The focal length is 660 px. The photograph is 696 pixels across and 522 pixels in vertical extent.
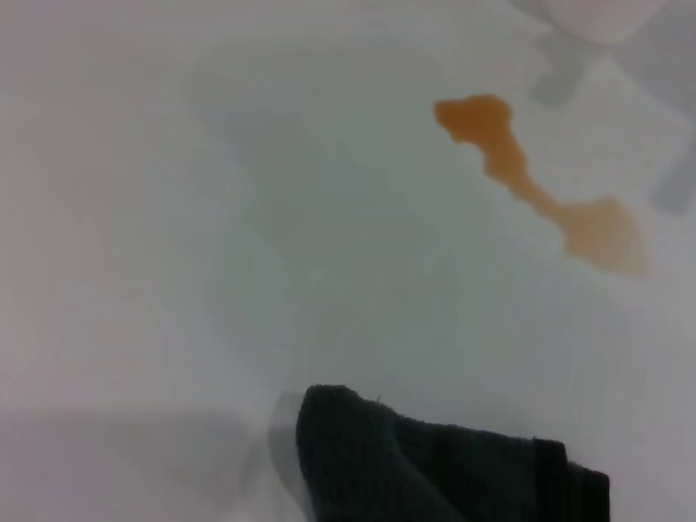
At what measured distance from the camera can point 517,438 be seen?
20.4 centimetres

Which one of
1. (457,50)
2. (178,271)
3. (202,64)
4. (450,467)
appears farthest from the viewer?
(457,50)

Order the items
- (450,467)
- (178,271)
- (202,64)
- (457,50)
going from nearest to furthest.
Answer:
(450,467), (178,271), (202,64), (457,50)

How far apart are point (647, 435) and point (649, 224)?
3.44 inches

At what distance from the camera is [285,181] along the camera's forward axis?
23.8 cm

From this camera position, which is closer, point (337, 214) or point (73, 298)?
point (73, 298)

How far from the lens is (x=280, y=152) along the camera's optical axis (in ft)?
0.797

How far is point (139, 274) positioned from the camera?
0.211 m

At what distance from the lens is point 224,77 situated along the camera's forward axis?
251mm

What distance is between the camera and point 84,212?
21.5cm

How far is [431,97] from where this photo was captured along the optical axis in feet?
0.890

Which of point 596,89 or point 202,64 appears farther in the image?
point 596,89

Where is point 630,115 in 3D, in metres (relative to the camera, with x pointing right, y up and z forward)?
(0.127, 0.065, 0.294)

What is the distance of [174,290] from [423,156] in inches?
4.31

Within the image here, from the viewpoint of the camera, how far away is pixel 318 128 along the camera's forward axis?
251 mm

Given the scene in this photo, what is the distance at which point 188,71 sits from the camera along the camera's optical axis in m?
0.249

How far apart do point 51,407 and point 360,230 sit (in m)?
0.114

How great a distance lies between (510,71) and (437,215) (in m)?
0.085

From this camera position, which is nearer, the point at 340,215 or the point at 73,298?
the point at 73,298

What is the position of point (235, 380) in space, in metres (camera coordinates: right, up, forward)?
(-0.032, -0.036, 0.204)

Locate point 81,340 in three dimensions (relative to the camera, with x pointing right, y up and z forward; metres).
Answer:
(-0.077, -0.023, 0.198)

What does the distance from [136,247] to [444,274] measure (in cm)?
10.6

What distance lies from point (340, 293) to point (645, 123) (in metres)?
0.167
